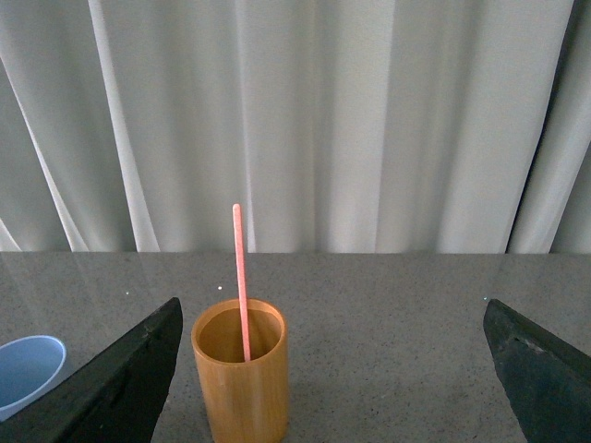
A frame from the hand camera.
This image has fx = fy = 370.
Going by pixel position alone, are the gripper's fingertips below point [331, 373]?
no
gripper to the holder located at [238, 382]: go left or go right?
left
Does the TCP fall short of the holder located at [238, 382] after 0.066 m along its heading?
yes
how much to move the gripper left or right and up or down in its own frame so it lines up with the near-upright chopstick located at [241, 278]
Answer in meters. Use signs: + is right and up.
(-0.059, -0.142)
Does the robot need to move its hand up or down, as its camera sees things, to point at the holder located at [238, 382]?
down
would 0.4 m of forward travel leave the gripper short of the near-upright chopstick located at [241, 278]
no
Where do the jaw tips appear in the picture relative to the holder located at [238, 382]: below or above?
above
